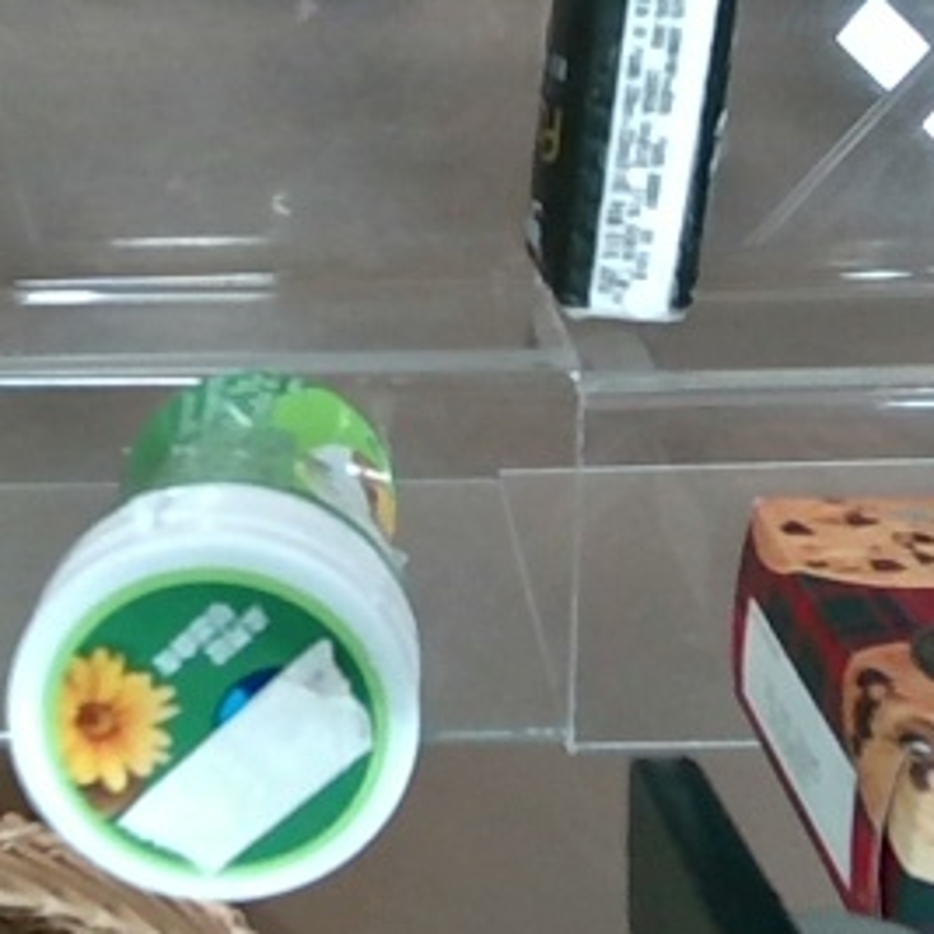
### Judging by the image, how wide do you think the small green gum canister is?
approximately 5.2 cm

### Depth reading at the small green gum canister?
approximately 17.4 cm

